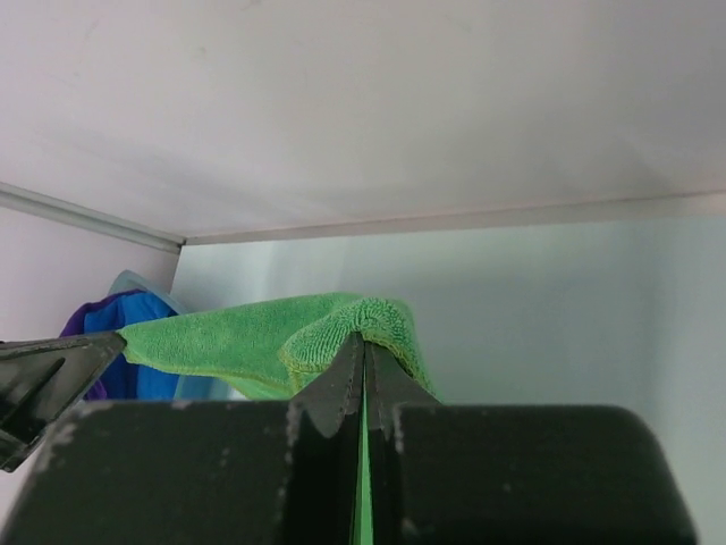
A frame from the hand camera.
Between the spot at pixel (x=251, y=177) and the spot at pixel (x=487, y=27), the greater distance from the camera belongs to the spot at pixel (x=251, y=177).
From where the picture was taken, the spot at pixel (x=570, y=80) is about 20.5 centimetres away.
In terms of distance to the camera, between the spot at pixel (x=380, y=209) and the spot at pixel (x=35, y=26) the larger belongs to the spot at pixel (x=380, y=209).
